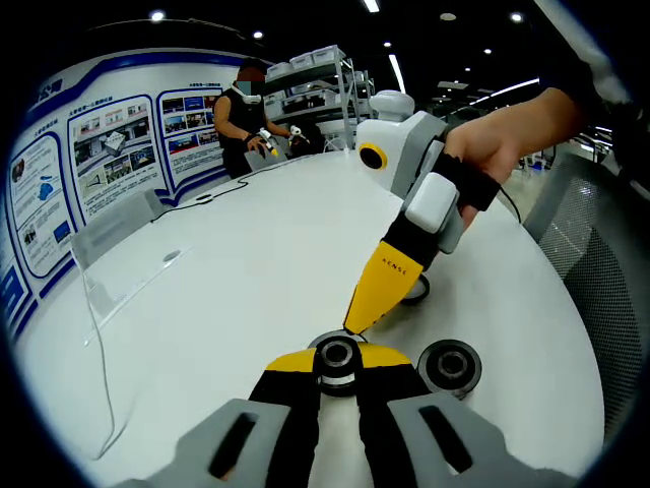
(1) By how much does the camera's distance to the spot at x=246, y=179 exceed its distance to the spot at x=274, y=340 in centimetres?
Solution: 82.3 cm
(2) How far back from the lens is the wheel @ x=336, y=357 in centimetres?
Solution: 11.9 cm
(3) How far is the spot at x=240, y=174 from me, looking through this camera in centimetres?
Solution: 131.8 cm
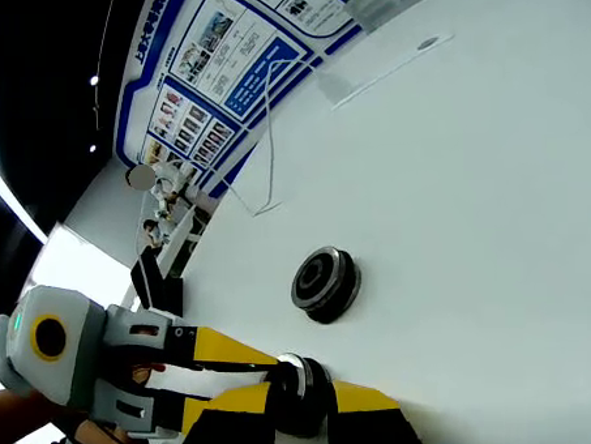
(4) By how much does the camera's distance to the spot at x=215, y=112 exceed its distance to the spot at x=388, y=387 in centimetres?
Solution: 265.2 cm
(5) How far back from the lens is the wheel @ x=299, y=401 in centimetres?
Solution: 10.5 cm
(6) How far is the spot at x=526, y=246 from me, looking through this camera in centimetres?
Solution: 8.3 cm
